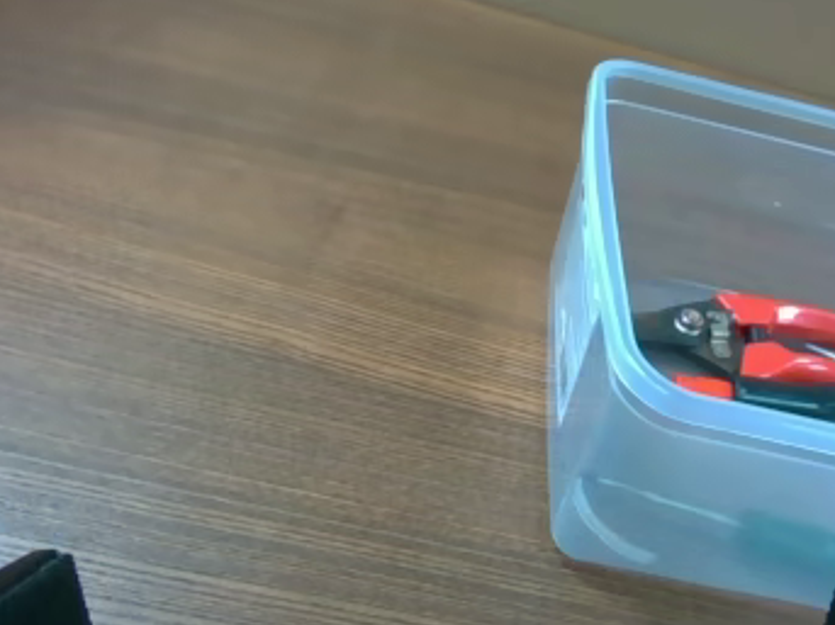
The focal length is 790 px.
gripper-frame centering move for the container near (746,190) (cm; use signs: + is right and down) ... [+12.6, +3.4]
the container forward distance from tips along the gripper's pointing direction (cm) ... 26.9
